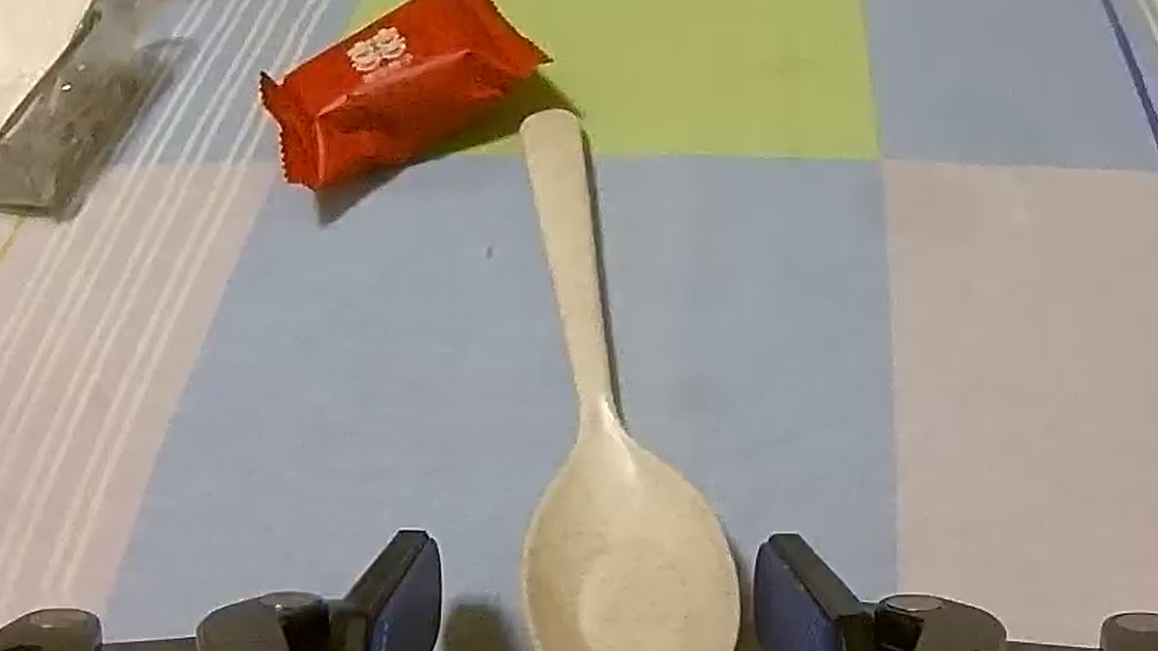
1. Camera distance of the red packet? Report lengths in inches. A rough figure will do.
10
2. Depth of the spoon from the viewer? Report lengths in inches. A rough figure will do.
6
